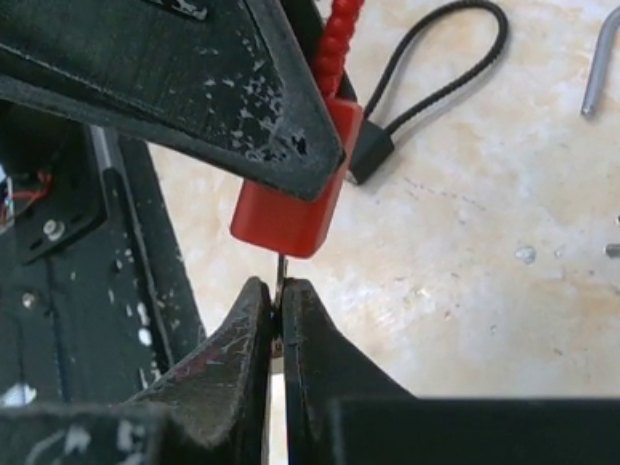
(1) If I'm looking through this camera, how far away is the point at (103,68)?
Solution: 0.104 metres
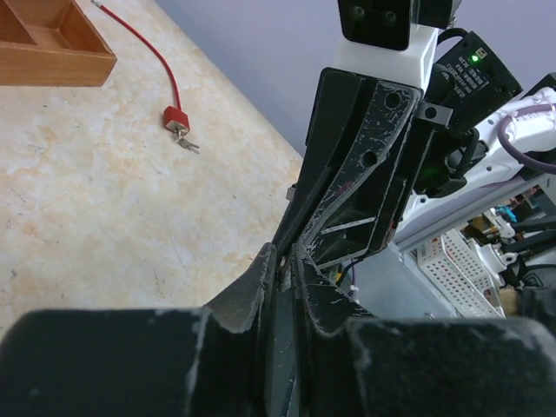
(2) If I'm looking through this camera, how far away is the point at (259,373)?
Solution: 0.055 metres
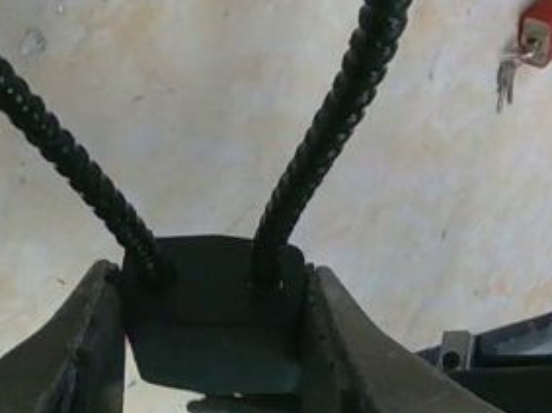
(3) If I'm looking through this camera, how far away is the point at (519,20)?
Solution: 0.451 metres
